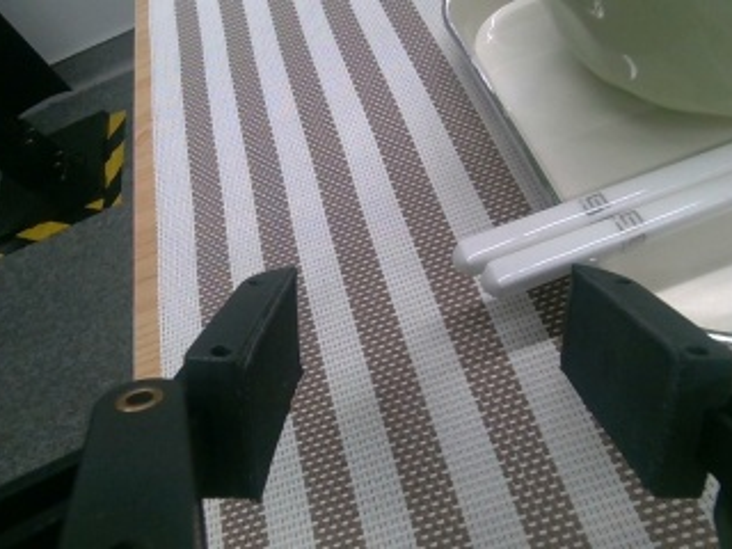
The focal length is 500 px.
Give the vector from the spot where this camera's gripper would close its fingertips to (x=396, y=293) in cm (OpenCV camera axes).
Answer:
(-0.4, -0.2, 2.3)

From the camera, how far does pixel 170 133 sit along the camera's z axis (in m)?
0.200

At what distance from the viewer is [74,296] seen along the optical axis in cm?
102.5

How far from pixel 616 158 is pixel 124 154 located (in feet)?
4.146

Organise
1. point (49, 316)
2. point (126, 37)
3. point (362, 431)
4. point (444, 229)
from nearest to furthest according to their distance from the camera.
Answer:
point (362, 431) < point (444, 229) < point (49, 316) < point (126, 37)

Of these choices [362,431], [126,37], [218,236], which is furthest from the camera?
[126,37]

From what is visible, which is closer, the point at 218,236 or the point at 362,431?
the point at 362,431

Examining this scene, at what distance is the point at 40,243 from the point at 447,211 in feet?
4.095

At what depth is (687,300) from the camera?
4.37 inches

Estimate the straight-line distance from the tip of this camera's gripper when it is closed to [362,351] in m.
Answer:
0.026

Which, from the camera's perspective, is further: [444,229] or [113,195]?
[113,195]

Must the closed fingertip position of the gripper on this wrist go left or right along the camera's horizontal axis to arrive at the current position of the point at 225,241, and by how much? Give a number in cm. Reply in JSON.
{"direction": "left", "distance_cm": 5.9}

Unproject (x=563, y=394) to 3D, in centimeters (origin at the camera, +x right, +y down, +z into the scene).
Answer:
(4.5, 2.8, 11.2)

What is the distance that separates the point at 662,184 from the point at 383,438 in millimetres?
90

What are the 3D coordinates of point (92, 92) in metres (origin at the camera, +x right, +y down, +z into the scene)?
(-0.747, -0.498, 1.372)

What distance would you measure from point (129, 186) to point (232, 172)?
1084 mm

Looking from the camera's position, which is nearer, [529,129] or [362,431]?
[362,431]

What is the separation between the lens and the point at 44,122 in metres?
1.373

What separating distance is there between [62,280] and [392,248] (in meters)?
1.116

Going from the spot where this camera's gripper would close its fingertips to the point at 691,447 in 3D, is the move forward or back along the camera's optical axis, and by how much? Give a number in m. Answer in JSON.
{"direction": "back", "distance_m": 0.047}

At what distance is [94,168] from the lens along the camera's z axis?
46.47 inches

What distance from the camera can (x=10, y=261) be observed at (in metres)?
1.136

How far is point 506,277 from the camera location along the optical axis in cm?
9.7

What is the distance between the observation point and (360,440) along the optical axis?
12.0 cm

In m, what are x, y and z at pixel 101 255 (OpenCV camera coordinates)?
(-0.557, -0.041, 1.059)

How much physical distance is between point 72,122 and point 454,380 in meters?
1.516

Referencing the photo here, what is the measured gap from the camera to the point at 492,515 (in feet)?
0.344
